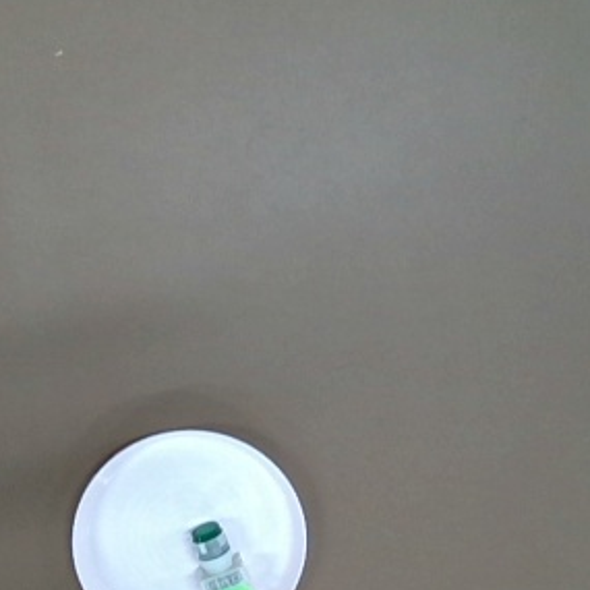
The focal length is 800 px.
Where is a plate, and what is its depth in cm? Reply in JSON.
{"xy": [179, 481], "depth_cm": 63.5}
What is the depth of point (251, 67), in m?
0.59
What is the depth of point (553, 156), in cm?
60.4
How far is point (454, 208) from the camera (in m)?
0.61
